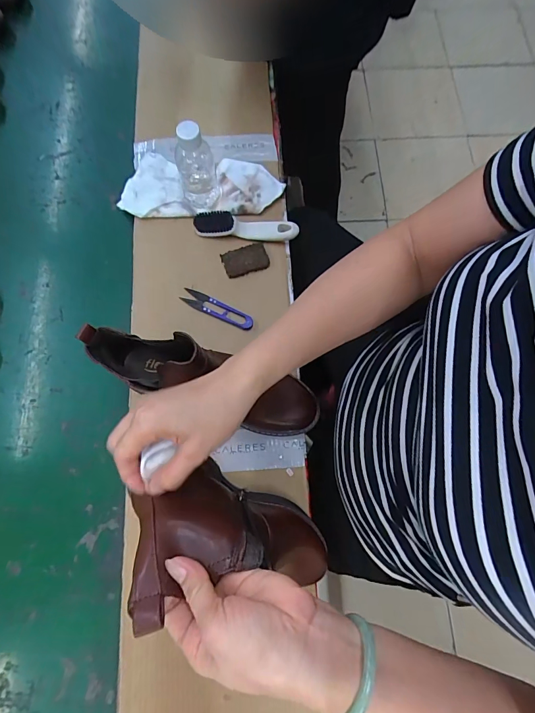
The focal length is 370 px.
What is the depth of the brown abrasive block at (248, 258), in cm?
58.5
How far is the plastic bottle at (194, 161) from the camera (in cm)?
55.7
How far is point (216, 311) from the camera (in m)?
0.571
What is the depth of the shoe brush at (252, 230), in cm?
58.7
